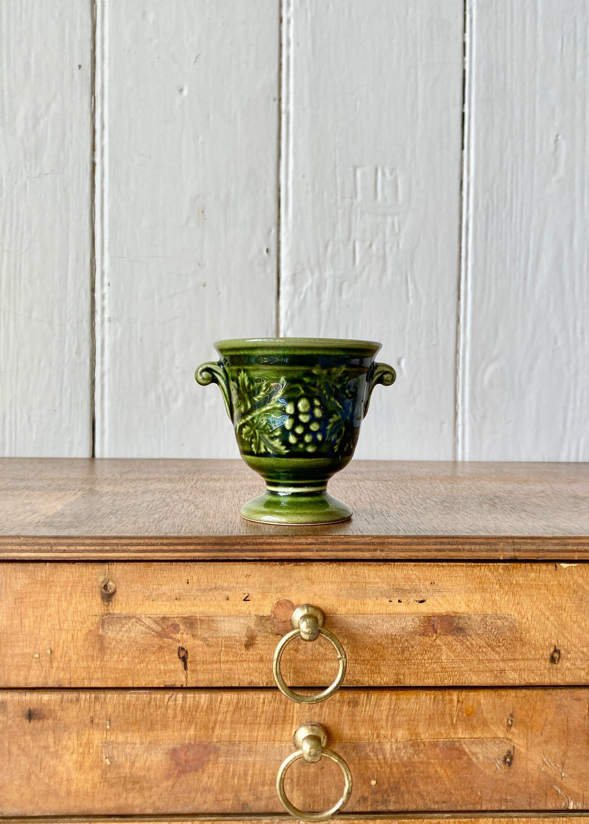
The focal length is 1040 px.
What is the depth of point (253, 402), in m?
0.575
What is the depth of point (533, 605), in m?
0.555
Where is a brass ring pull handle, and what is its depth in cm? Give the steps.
Location: (311, 754)
Edge pixels: (311, 723), (314, 820)
Size in pixels = sqrt((314 - 311)^2 + (820 - 723)^2) = 97 px
True size: about 5.1 cm
Depth = focal length * true size / size in pixels = 1040 * 5.1 / 97 = 54.7 cm
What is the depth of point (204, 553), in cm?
54.4
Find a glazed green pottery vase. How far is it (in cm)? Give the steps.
Location: (295, 417)
Edge pixels: (295, 338), (299, 524)
Size in pixels = sqrt((299 - 295)^2 + (524 - 338)^2) = 186 px
True size: about 10.3 cm
Depth = focal length * true size / size in pixels = 1040 * 10.3 / 186 = 57.6 cm
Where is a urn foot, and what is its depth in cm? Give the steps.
Location: (295, 508)
Edge pixels: (241, 507), (350, 509)
Size in pixels = sqrt((350 - 241)^2 + (509 - 507)^2) = 109 px
True size: about 6.2 cm
Depth = focal length * true size / size in pixels = 1040 * 6.2 / 109 = 59.2 cm
